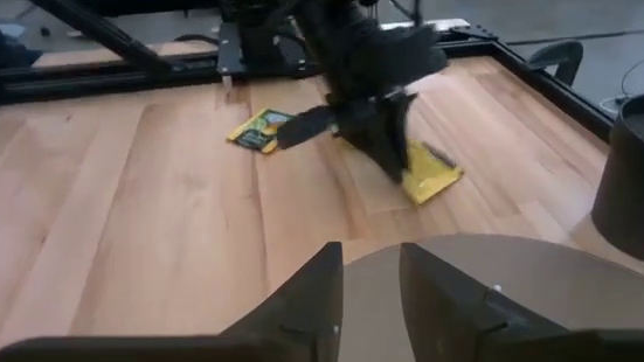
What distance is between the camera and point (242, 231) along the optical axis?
0.331 meters

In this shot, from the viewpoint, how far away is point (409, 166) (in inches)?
14.79

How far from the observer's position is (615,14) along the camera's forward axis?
10.530ft

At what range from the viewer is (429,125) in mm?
453

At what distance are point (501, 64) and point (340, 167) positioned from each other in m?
0.358

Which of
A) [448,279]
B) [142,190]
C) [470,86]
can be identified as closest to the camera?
[448,279]

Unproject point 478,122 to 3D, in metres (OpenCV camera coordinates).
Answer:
(0.192, -0.072, 0.457)

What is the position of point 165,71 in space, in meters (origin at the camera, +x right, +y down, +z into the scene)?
(-0.219, -0.153, 0.548)

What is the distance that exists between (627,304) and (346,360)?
20.9cm

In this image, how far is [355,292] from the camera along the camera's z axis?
10.98 inches

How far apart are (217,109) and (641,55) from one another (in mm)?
3275

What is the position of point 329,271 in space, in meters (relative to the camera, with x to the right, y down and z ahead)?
(0.002, 0.020, 0.083)

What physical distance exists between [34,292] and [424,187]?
0.333 meters

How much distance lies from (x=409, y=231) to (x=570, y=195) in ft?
0.551

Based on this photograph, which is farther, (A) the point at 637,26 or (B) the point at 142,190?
(A) the point at 637,26

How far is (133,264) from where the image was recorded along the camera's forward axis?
12.17 inches

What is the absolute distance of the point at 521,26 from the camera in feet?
10.002

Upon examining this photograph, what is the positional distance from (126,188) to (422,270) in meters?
0.367

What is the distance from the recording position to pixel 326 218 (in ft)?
1.114

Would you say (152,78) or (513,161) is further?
(152,78)

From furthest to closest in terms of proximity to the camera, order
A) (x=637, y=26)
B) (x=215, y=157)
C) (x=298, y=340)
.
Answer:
1. (x=637, y=26)
2. (x=215, y=157)
3. (x=298, y=340)

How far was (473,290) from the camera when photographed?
0.240ft
